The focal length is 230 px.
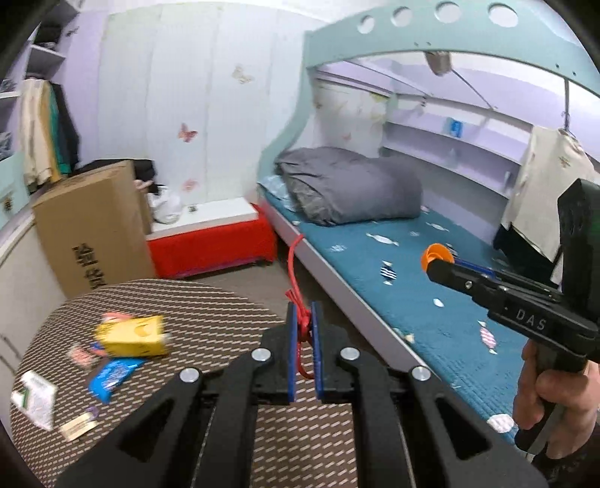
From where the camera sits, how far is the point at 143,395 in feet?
0.617

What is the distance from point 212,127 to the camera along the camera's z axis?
124.3 cm

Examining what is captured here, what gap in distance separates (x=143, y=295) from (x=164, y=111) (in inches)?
50.71

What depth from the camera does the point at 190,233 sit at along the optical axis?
1.204 meters

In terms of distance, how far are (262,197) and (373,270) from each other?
1003mm

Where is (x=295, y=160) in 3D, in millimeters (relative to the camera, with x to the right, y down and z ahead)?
(-41, -585, 1429)

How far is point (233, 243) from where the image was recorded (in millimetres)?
1361

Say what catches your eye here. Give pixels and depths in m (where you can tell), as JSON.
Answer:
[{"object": "white paper slip", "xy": [34, 402]}, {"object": "cardboard carton", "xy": [90, 225]}, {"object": "red string", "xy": [303, 320]}, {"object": "small tag", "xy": [79, 428]}, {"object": "bed", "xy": [431, 300], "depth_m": 0.770}, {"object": "blue wrapper", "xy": [113, 377]}]

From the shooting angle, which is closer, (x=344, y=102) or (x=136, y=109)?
(x=136, y=109)

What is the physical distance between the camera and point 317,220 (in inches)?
46.27

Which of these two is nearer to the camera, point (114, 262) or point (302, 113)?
point (114, 262)

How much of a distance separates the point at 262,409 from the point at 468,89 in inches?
80.05

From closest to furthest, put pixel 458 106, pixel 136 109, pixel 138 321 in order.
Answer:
1. pixel 138 321
2. pixel 136 109
3. pixel 458 106

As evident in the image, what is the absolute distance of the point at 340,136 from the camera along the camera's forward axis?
1.690 meters

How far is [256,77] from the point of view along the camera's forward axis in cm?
117.5

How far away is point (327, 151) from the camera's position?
60.89 inches

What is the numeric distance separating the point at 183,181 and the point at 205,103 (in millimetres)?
538

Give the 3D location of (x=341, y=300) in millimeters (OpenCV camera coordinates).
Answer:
(164, 206, 926)
